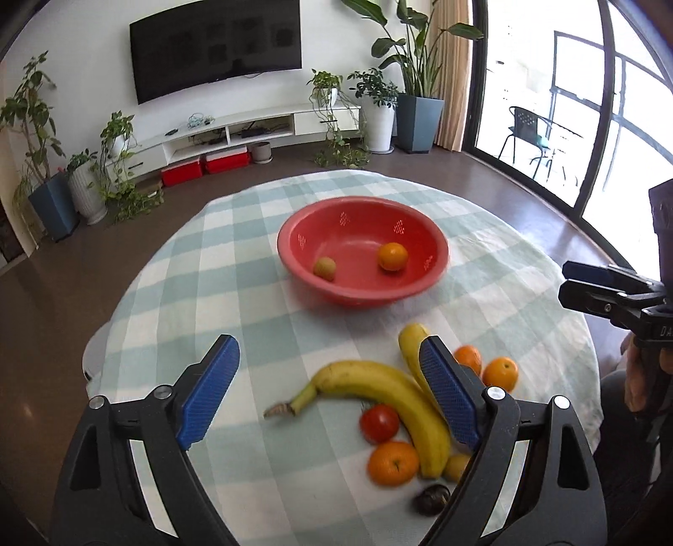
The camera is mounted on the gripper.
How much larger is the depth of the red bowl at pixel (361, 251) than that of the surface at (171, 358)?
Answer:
126 millimeters
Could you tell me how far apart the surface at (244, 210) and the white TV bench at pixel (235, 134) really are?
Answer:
1707 millimeters
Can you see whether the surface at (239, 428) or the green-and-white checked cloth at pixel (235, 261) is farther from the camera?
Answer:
the green-and-white checked cloth at pixel (235, 261)
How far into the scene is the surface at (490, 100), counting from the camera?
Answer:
1893 millimeters
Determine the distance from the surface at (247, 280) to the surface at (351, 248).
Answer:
147 millimeters
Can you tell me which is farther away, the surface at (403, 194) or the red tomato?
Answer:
the surface at (403, 194)
